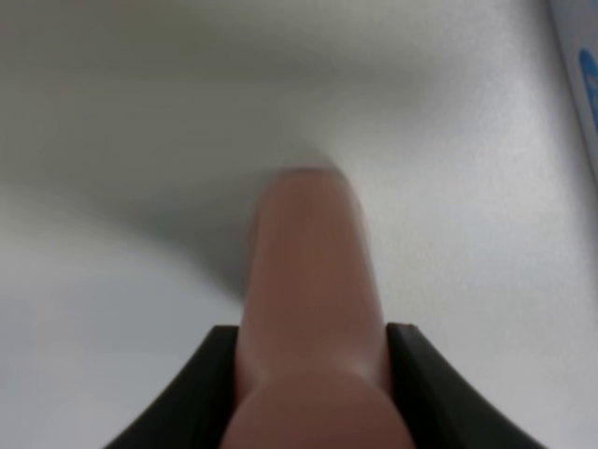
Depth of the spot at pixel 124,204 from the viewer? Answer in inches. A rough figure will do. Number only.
6
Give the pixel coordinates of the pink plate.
Pink plate not visible.
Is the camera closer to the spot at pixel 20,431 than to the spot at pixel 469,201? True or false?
False.
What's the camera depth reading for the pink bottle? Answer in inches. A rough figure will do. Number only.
4
